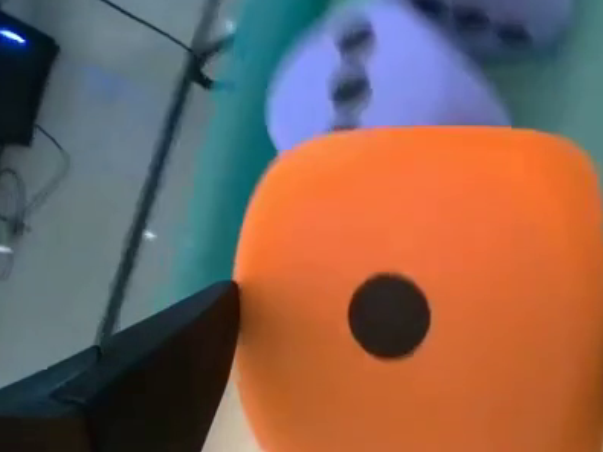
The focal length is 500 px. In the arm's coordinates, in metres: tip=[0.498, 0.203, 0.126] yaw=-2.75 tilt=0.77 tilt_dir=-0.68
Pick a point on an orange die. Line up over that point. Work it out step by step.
Orange die: pixel (420, 342)
Going straight down, the gripper lands at: (414, 295)
Offset right in the picture ≈ 0.004 m
Offset up in the picture ≈ -0.011 m
Picture right, in the arm's axes = (cos(yaw), sin(yaw)) = (cos(-2.75), sin(-2.75)) = (-0.924, -0.382)
Picture up, in the arm's axes = (-sin(yaw), cos(yaw)) = (0.382, -0.924)
Move = offset right × picture right + offset up × picture up = 0.004 × (-0.924, -0.382) + (-0.011) × (0.382, -0.924) = (-0.008, 0.009) m
New position = tip + move = (0.498, 0.203) + (-0.008, 0.009) = (0.490, 0.212) m
Length of the move = √((-0.008)² + 0.009²) = 0.012 m
Lined up before moving (within 0.02 m)? 0.012 < 0.02, so yes
